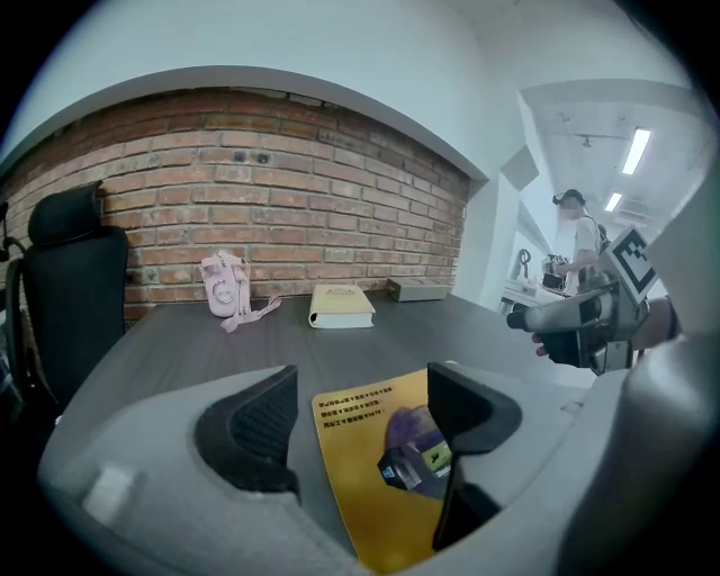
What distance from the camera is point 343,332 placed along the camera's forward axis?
15.66 inches

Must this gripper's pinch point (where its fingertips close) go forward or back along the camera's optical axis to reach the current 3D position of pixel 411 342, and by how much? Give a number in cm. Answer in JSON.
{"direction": "forward", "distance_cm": 27.1}

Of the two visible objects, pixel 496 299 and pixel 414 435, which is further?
pixel 496 299

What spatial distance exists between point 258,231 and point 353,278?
0.377 meters

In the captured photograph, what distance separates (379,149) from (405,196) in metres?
0.221

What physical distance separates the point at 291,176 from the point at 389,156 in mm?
393

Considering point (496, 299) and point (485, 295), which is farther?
point (496, 299)

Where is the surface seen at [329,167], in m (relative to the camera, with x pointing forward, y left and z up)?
(0.496, 0.114, 0.395)

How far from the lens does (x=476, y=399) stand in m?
0.047

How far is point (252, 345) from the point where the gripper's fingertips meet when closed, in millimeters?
305

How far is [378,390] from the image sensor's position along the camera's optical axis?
0.788ft

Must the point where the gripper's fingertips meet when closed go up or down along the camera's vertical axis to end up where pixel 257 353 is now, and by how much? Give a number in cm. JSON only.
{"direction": "down", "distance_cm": 7.9}

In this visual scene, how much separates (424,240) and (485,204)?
0.471m

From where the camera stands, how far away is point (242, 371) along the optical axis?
0.757 ft

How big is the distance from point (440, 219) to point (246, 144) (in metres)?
0.875

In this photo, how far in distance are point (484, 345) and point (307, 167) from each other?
734 mm

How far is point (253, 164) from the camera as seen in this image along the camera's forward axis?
0.389 m

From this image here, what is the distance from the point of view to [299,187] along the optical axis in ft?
1.560

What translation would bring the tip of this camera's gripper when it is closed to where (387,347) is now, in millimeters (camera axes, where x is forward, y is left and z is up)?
(247, -46, -83)

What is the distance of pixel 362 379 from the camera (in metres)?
0.262

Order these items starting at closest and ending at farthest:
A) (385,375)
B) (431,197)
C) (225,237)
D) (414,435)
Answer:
1. (414,435)
2. (385,375)
3. (225,237)
4. (431,197)

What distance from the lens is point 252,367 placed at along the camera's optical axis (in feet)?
0.806

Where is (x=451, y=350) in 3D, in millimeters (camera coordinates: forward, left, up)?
(356, -207, -154)

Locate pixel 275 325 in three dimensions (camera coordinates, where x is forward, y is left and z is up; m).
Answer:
(0.382, 0.215, -0.100)

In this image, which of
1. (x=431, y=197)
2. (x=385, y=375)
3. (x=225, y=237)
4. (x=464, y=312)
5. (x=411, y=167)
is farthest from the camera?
(x=431, y=197)

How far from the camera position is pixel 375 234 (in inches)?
25.75

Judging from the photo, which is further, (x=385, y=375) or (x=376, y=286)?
(x=376, y=286)
